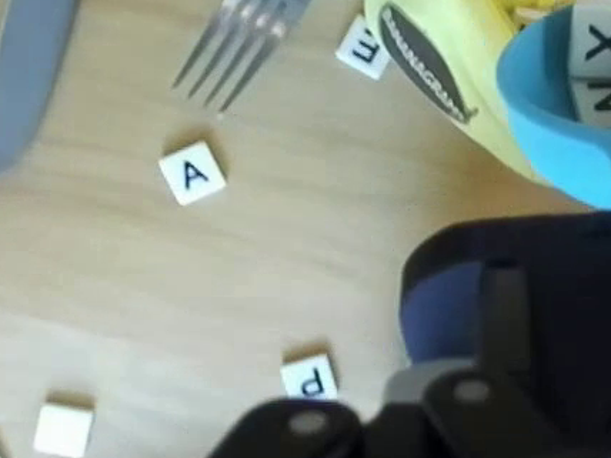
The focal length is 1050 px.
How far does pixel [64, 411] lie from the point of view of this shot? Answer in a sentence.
From the viewpoint of this photo, pixel [64, 411] is 43.5 cm away.
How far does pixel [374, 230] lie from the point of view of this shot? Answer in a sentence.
From the viewpoint of this photo, pixel [374, 230] is 41.6 cm away.
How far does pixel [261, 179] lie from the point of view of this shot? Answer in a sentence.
From the viewpoint of this photo, pixel [261, 179] is 41.6 cm away.
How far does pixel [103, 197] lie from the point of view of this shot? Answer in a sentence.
From the viewpoint of this photo, pixel [103, 197] is 42.1 cm away.
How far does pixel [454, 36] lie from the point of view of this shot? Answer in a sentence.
From the viewpoint of this photo, pixel [454, 36] is 35.4 cm away.
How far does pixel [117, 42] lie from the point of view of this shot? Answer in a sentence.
From the viewpoint of this photo, pixel [117, 42] is 41.1 cm away.
